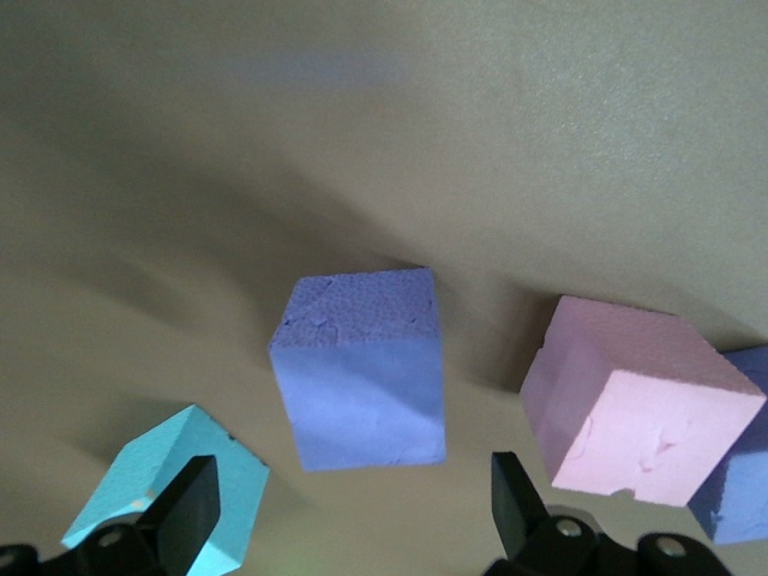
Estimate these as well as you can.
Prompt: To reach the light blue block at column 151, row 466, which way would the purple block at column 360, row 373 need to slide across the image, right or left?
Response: left

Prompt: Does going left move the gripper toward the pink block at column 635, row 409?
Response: no

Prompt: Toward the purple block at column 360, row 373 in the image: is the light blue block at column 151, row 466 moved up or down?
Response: up

